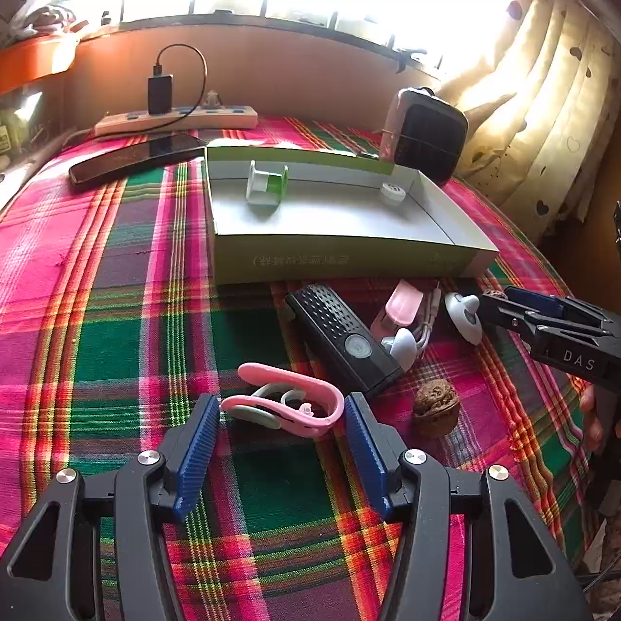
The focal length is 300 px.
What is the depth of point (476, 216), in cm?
34.3
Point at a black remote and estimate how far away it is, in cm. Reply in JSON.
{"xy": [358, 365], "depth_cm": 12.7}
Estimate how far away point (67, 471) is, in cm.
6.1
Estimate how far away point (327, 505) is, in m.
0.11
